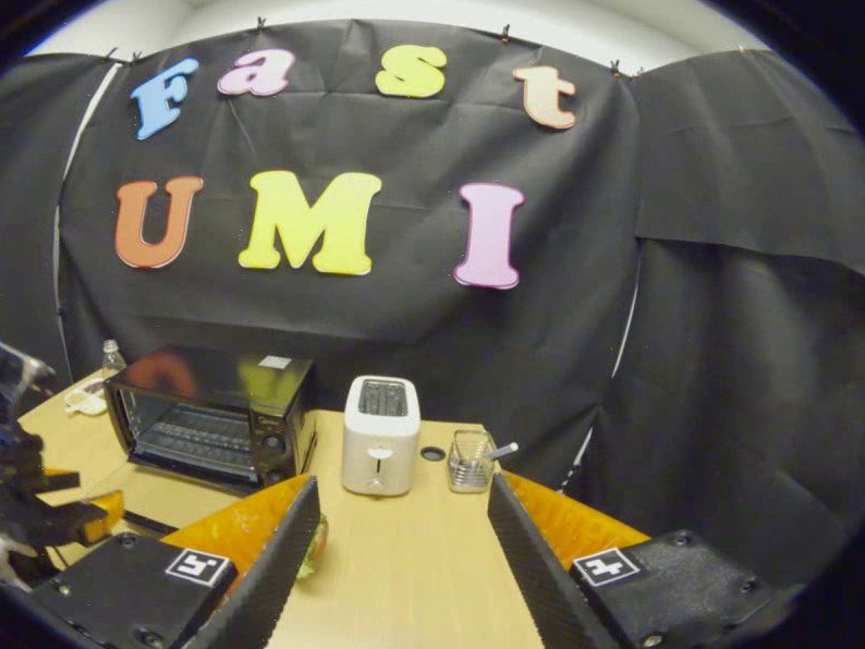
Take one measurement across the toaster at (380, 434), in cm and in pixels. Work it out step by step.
Physical span ≈ 10.8 cm
Edge pixels: (344, 433), (417, 437)
Span in pixels = sqrt((417 - 344)^2 + (437 - 433)^2) = 73 px
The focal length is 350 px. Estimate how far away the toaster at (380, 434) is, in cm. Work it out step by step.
Distance = focal length * physical span / span in pixels = 350 * 10.8 / 73 = 51.8 cm
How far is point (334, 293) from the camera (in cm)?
85.0
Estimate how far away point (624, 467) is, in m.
0.78
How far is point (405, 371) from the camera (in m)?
0.89
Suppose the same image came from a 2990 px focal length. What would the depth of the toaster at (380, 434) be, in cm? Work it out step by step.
Distance = focal length * physical span / span in pixels = 2990 * 10.8 / 73 = 442.4 cm
